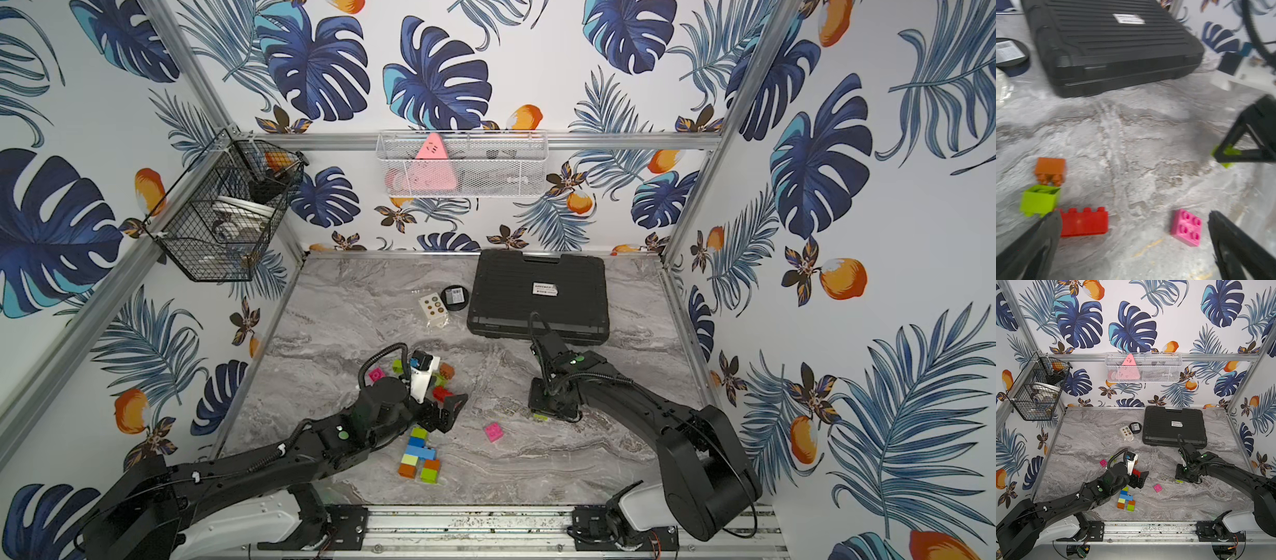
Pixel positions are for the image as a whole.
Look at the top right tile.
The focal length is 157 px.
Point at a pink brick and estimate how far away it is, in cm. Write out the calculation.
Pixel: (1187, 228)
Edges: (1171, 226), (1202, 229)
Apparent size = sqrt((1202 - 1171)^2 + (229 - 226)^2) = 31 px
Actual size ≈ 4.1 cm
Distance = focal length * actual size / apparent size = 157 * 4.1 / 31 = 20.8 cm
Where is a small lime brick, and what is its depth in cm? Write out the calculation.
Pixel: (1040, 199)
Edges: (1038, 214), (1042, 185)
Apparent size = sqrt((1042 - 1038)^2 + (214 - 185)^2) = 29 px
Actual size ≈ 3.3 cm
Distance = focal length * actual size / apparent size = 157 * 3.3 / 29 = 17.9 cm
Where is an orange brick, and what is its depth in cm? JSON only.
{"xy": [1049, 169], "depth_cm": 18.8}
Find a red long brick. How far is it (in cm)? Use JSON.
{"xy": [1084, 223], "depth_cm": 16.8}
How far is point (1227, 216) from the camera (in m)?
0.247
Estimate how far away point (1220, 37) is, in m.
0.607
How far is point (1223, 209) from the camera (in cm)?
25.2
